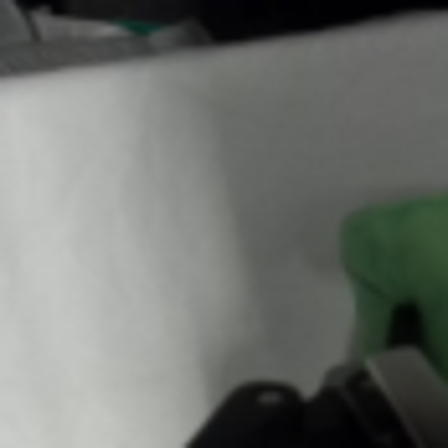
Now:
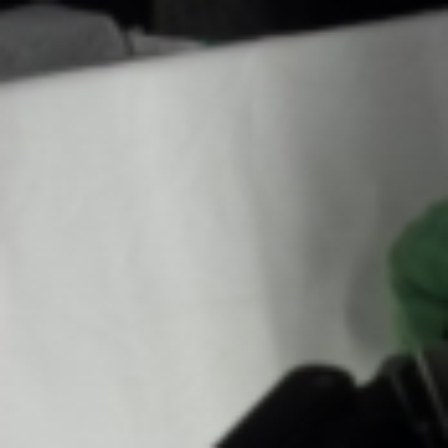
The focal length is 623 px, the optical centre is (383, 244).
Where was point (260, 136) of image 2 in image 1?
[172, 172]
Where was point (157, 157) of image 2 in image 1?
[35, 199]
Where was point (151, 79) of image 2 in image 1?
[23, 99]
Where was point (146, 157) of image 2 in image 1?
[21, 200]
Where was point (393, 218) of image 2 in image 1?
[346, 272]
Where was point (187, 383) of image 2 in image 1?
out of view
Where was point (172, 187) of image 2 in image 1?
[58, 239]
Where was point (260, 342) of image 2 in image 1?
[181, 427]
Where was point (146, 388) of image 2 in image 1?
out of view
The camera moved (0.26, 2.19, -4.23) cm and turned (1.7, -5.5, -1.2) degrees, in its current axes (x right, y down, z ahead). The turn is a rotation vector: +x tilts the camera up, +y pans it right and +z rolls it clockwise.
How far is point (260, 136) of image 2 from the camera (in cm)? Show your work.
Match in image 1: (172, 172)
Lens distortion: small
With the camera's turn undone = (172, 172) rotated by (-1.7, 5.5, 1.2) degrees = (239, 189)
Parallax in y = 189 − 136 = 53 px
Pixels from centre = 189 − 244 = -55 px
Depth = (focal length × move down − pixels from centre × move ahead) ÷ parallax = (623 × 2.19 − (-55) × (-4.23)) ÷ 53 = (1364.37 − 232.65) ÷ 53 = 1131.72 ÷ 53 = 21.4 cm
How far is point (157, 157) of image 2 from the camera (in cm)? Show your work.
Match in image 1: (35, 199)
Lens distortion: small
With the camera's turn undone = (35, 199) rotated by (-1.7, 5.5, 1.2) degrees = (111, 213)
Parallax in y = 213 − 157 = 56 px
Pixels from centre = 213 − 244 = -31 px
Depth = (focal length × move down − pixels from centre × move ahead) ÷ parallax = (623 × 2.19 − (-31) × (-4.23)) ÷ 56 = (1364.37 − 131.13) ÷ 56 = 1233.24 ÷ 56 = 22.0 cm
